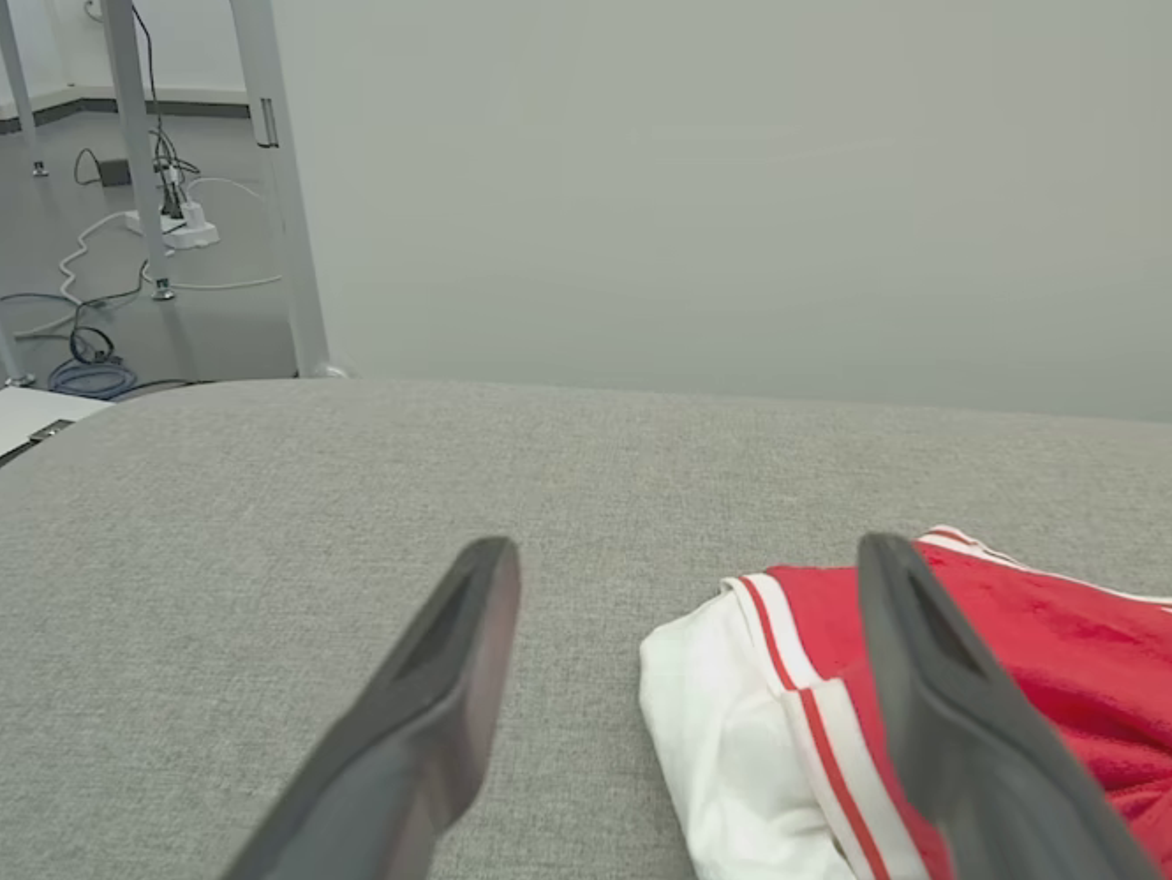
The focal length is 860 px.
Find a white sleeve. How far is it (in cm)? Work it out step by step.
Pixel: (774, 875)
Edge pixels: (683, 830), (807, 781)
Apparent size = √((807 − 683)² + (830 − 781)²) = 133 px
Real size ≈ 3.3 cm
Distance from the camera = focal length × real size / apparent size = 860 × 3.3 / 133 = 21.3 cm
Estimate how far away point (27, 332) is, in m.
1.368
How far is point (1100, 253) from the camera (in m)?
0.630
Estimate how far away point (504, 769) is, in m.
0.245
